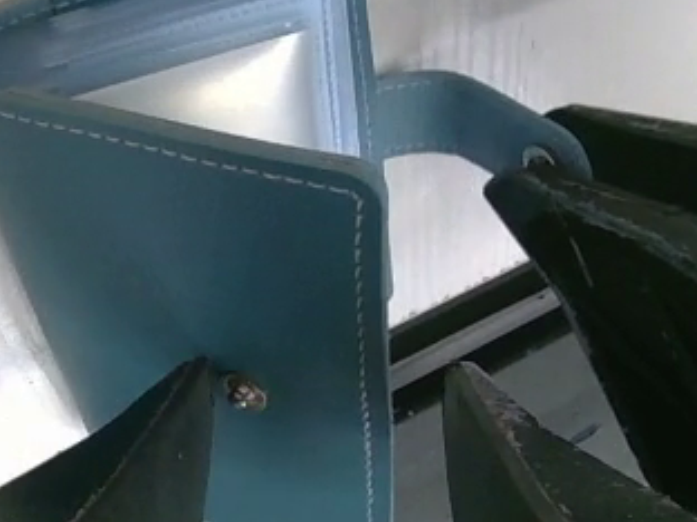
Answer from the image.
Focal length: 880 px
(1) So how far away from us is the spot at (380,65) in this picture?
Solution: Approx. 0.196 meters
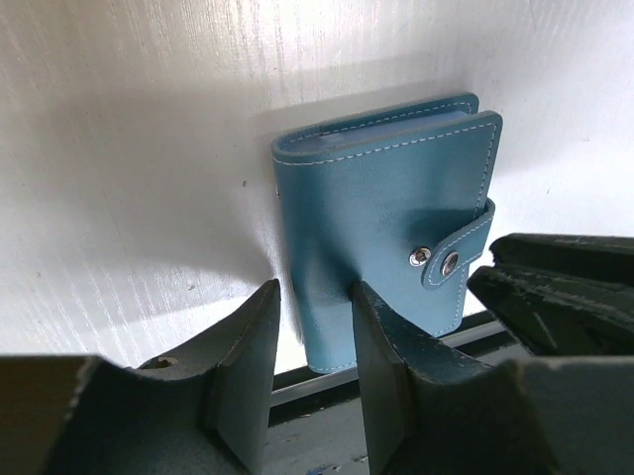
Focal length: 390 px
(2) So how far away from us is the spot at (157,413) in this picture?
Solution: Approx. 0.047 meters
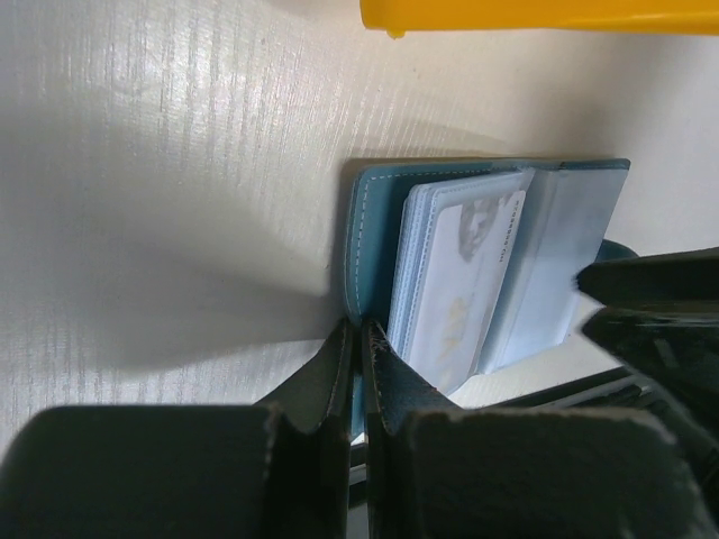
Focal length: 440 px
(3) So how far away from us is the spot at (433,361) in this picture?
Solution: Approx. 0.162 meters
